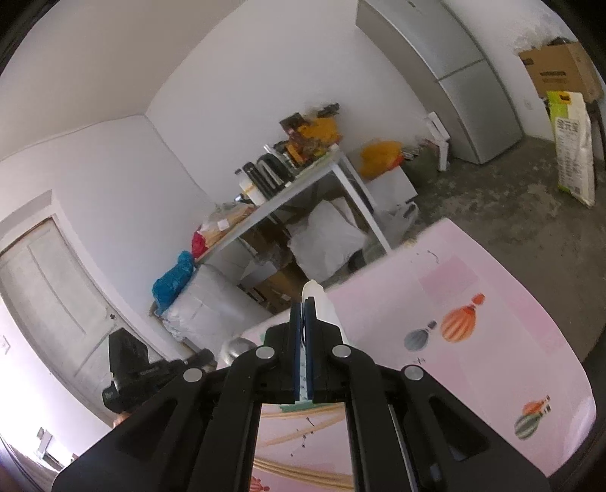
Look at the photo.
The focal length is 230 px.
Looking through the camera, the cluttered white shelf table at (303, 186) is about 3.4 ft away.
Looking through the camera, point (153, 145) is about 7.4 ft away.
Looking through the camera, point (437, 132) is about 5.5 ft away.
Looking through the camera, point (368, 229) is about 5.5 ft away.
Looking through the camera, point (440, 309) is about 1.1 ft away.
